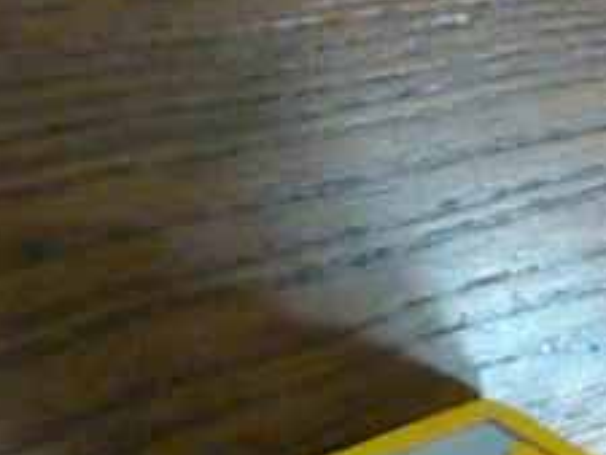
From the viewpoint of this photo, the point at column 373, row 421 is 10.6 centimetres away.
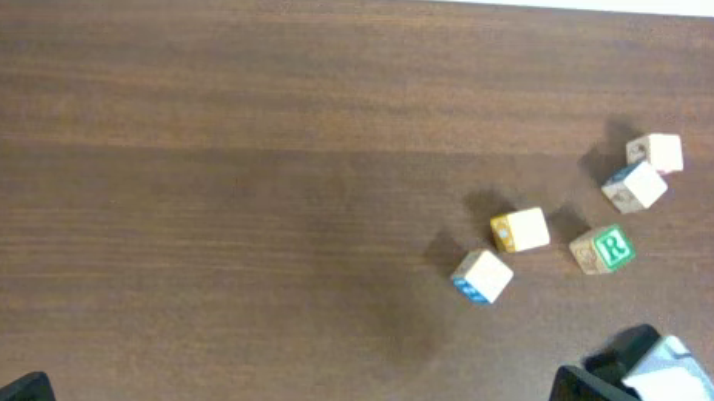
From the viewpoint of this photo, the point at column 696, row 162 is 51.0 centimetres away.
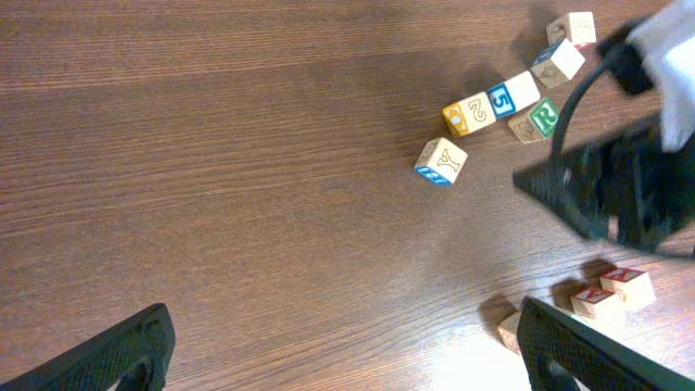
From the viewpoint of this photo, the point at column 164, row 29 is 29.2 centimetres away.
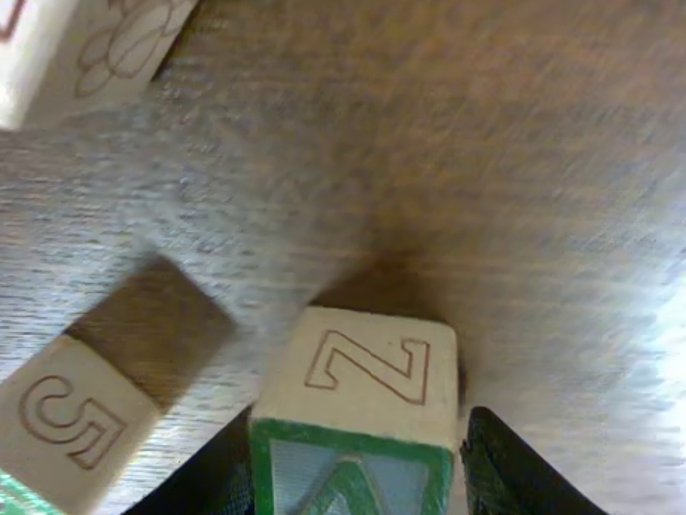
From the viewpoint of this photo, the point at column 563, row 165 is 7.5 centimetres away.
